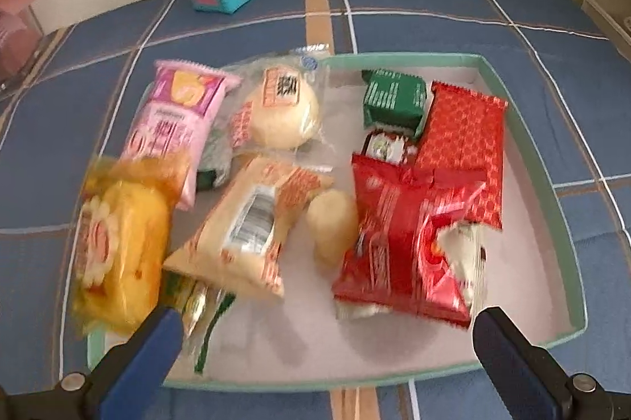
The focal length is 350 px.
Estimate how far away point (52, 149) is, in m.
0.278
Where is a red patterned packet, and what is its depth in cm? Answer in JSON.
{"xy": [462, 134], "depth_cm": 21.2}
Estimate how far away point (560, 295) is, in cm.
17.9
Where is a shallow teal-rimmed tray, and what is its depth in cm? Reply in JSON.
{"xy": [266, 346], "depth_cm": 18.7}
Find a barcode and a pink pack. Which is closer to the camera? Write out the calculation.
Barcode: at (254, 229), depth ~ 16.8 cm
Pink pack: at (181, 105), depth ~ 19.7 cm
Compare the depths: 16.8 < 19.7
Closer: barcode
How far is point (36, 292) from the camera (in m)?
0.205
